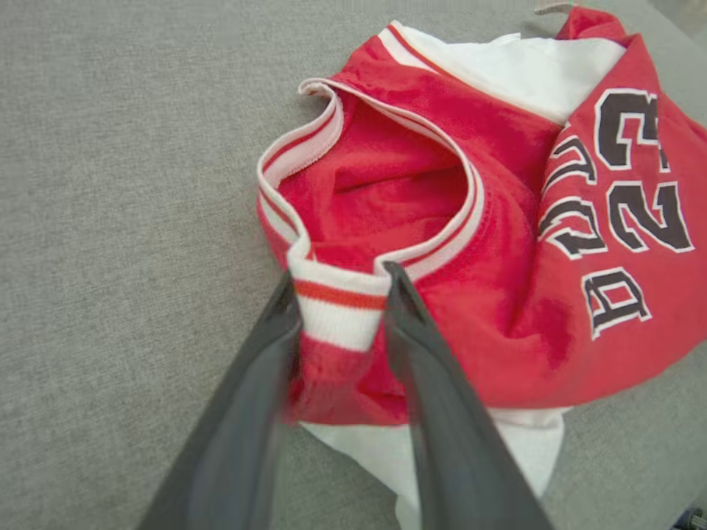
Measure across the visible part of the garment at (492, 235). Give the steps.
Physical span ≈ 21.1 cm
Endpoints: (364, 43), (601, 397)
Apparent span = sqrt((601 - 364)^2 + (397 - 43)^2) = 426 px
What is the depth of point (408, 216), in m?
0.167
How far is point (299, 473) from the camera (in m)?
0.127
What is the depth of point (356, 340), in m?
0.086
